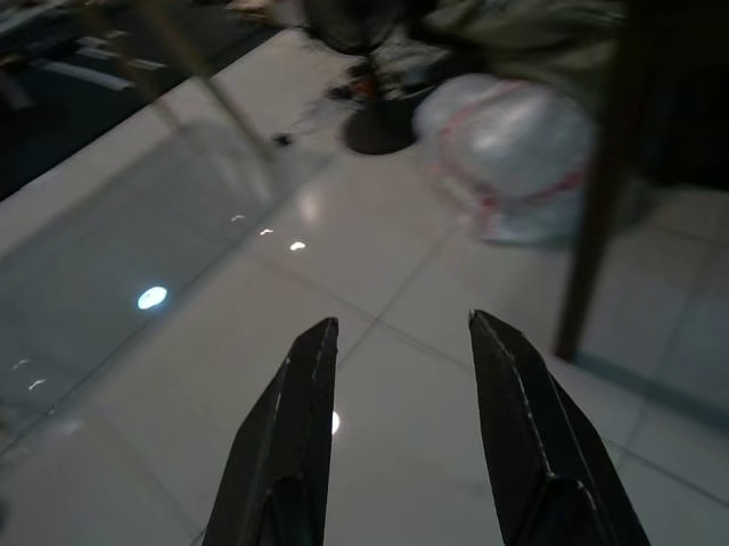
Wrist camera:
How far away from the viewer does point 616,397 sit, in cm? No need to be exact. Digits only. 89
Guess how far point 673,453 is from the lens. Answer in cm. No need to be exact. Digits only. 83
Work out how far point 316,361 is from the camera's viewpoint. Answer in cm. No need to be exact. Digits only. 9
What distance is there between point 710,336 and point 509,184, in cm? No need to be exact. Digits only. 51
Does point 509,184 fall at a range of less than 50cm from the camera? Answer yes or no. No
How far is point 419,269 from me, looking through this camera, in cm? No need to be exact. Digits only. 116
